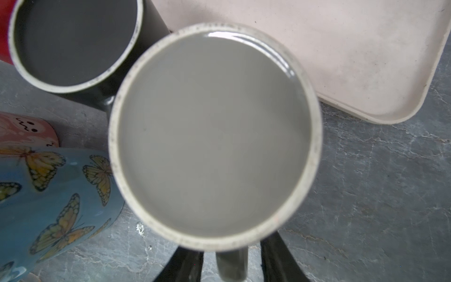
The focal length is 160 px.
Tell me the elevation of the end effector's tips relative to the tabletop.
2.5 in
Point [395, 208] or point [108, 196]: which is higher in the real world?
Point [108, 196]
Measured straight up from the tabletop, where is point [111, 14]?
3.7 in
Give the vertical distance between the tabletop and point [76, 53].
3.7 in
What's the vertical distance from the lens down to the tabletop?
6.5 in
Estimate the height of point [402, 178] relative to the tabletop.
0.0 in
